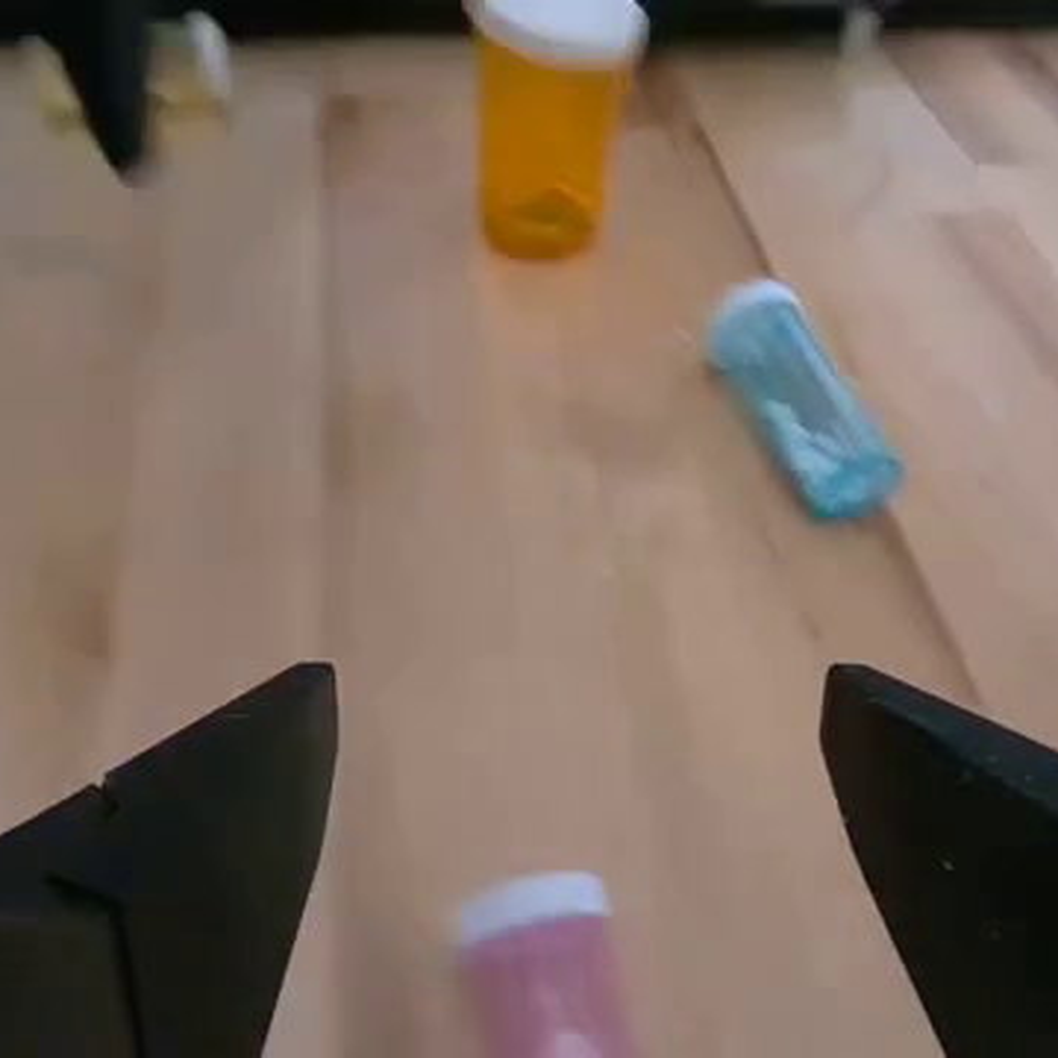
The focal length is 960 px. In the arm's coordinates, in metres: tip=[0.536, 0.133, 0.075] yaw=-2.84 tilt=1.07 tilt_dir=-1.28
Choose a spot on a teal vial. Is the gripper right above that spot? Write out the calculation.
Teal vial: at (803, 398)
Where the gripper would land: (561, 877)
Gap right in the image ≈ 0.066 m
Gap up in the image ≈ 0.124 m
Image right, in the arm's axes = (cos(yaw), sin(yaw)) = (cos(-2.84), sin(-2.84)) = (-0.955, -0.297)
Image up, in the arm's axes = (-sin(yaw), cos(yaw)) = (0.297, -0.955)
Move = gap right × image right + gap up × image up = 0.066 × (-0.955, -0.297) + 0.124 × (0.297, -0.955) = (-0.026, -0.138) m
Goal = tip + move = (0.536, 0.133) + (-0.026, -0.138) = (0.510, -0.005) m
Length of the move = √((-0.026)² + (-0.138)²) = 0.140 m
Lined up (within 0.02 m)? 0.140 ≥ 0.02, so no
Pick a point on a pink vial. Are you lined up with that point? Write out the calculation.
Pink vial: at (539, 956)
Where the gripper would land: (561, 877)
Gap right in the image ≈ -0.004 m
Gap up in the image ≈ -0.009 m
Image right, in the arm's axes = (cos(yaw), sin(yaw)) = (cos(-2.84), sin(-2.84)) = (-0.955, -0.297)
Image up, in the arm's axes = (-sin(yaw), cos(yaw)) = (0.297, -0.955)
Move = gap right × image right + gap up × image up = -0.004 × (-0.955, -0.297) + (-0.009) × (0.297, -0.955) = (0.001, 0.010) m
Goal = tip + move = (0.536, 0.133) + (0.001, 0.010) = (0.537, 0.143) m
Length of the move = √(0.001² + 0.010²) = 0.010 m
Lined up (within 0.02 m)? 0.010 < 0.02, so yes
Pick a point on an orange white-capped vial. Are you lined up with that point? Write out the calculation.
Orange white-capped vial: at (553, 119)
Where the gripper would land: (561, 877)
Gap right in the image ≈ 0.003 m
Gap up in the image ≈ 0.199 m
Image right, in the arm's axes = (cos(yaw), sin(yaw)) = (cos(-2.84), sin(-2.84)) = (-0.955, -0.297)
Image up, in the arm's axes = (-sin(yaw), cos(yaw)) = (0.297, -0.955)
Move = gap right × image right + gap up × image up = 0.003 × (-0.955, -0.297) + 0.199 × (0.297, -0.955) = (0.056, -0.191) m
Goal = tip + move = (0.536, 0.133) + (0.056, -0.191) = (0.592, -0.058) m
Length of the move = √(0.056² + (-0.191)²) = 0.199 m
Lined up (within 0.02 m)? 0.199 ≥ 0.02, so no
